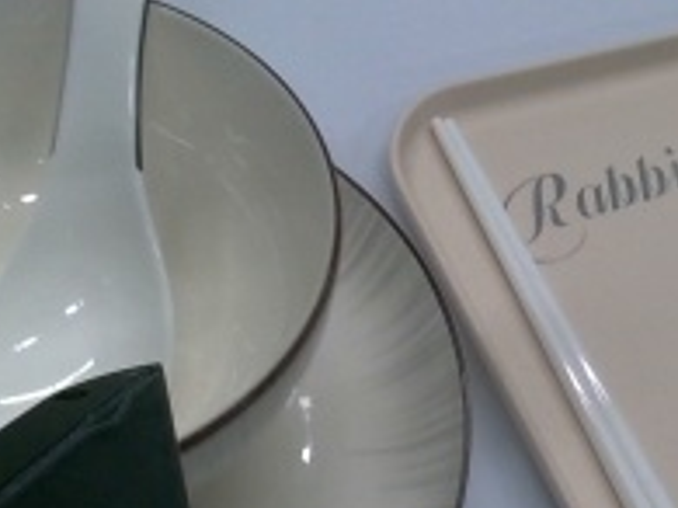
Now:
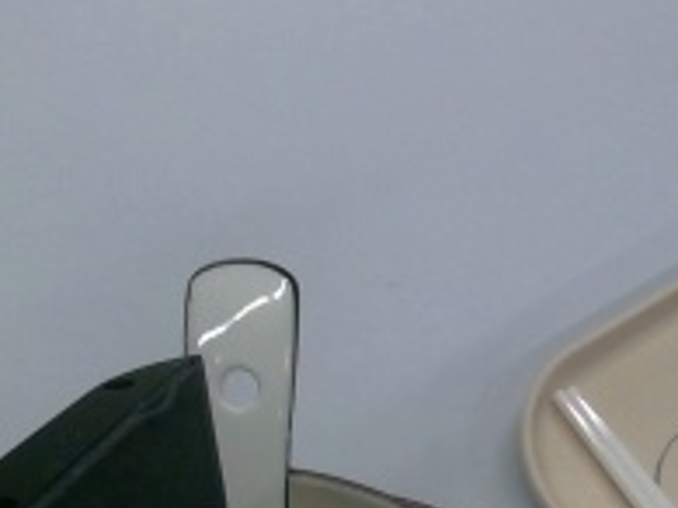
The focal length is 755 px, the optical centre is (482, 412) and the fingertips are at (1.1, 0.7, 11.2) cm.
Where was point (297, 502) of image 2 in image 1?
[156, 30]
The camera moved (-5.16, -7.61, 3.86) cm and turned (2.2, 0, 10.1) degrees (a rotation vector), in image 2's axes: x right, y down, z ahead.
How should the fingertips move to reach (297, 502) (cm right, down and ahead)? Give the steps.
In image 1: (156, 30)
Lens distortion: small
Corrected for the turn = (156, 30) rotated by (-2.2, 0, -10.1) degrees = (103, 127)
Shift in y = 127 - 502 = -375 px
Pixels from centre = 127 - 412 = -285 px
Depth = (focal length * move down - pixels from centre * move ahead) / shift = (755 * (-7.61) - (-285) * 3.86) / (-375) = (-5745.55 - (-1100.1)) / (-375) = -4645.45 / (-375) = 12.4 cm
Right of the camera = (x - centre x) * depth / focal length = (297 - 482) * 12.4 / 755 = -3.0 cm
Down from the camera = (y - centre y) * depth / focal length = (502 - 412) * 12.4 / 755 = 1.5 cm
Offset = (right, down, depth) - fingertips = (-3.0, 1.5, 12.4) - (1.1, 0.7, 11.2) = (-4.1, 0.8, 1.2) cm
Is that point where the fingertips would close? maybe
